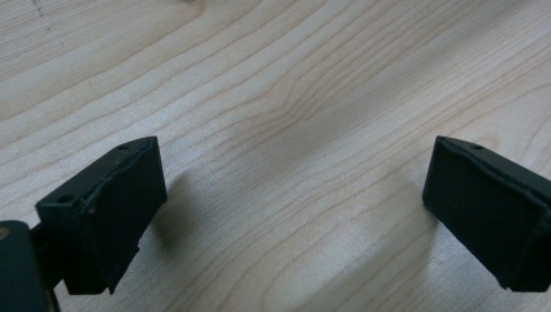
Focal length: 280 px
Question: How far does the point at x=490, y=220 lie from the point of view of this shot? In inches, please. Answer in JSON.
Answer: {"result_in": 2.6}

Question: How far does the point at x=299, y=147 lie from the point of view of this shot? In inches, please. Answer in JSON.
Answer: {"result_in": 4.5}

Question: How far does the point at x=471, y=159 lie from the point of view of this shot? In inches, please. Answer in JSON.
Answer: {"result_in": 2.8}

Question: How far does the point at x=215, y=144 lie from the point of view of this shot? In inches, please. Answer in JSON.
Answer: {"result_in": 4.5}

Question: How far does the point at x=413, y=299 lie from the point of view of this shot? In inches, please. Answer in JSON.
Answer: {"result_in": 3.9}

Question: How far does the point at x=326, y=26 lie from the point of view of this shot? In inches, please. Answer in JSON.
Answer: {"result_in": 5.3}

